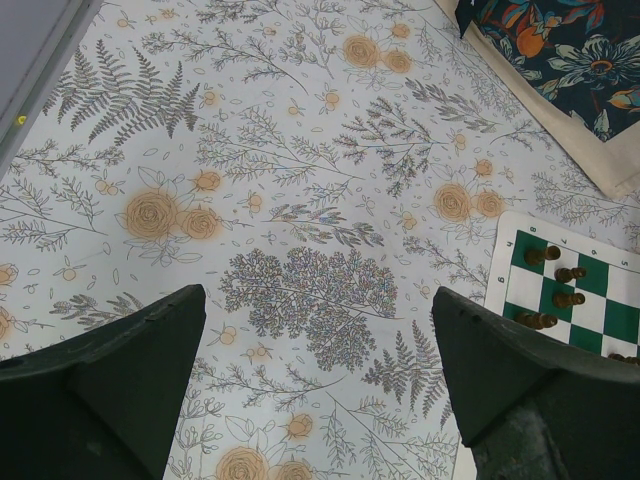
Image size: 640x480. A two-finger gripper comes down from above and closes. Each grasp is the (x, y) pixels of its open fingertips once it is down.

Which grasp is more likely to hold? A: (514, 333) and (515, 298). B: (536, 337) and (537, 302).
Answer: B

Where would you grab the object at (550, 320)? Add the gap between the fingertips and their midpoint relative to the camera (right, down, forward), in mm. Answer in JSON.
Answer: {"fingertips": [[535, 337], [536, 303]], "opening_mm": 32, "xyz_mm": [204, 73, 367]}

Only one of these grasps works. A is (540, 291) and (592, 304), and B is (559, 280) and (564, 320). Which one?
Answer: A

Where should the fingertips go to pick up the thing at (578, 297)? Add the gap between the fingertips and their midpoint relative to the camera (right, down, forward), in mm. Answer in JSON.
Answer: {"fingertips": [[562, 313], [572, 290]], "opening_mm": 27, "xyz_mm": [242, 57, 379]}

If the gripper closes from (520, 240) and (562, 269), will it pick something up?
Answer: No

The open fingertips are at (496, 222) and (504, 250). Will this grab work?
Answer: No

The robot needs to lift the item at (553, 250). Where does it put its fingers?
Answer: [[537, 239], [545, 271]]

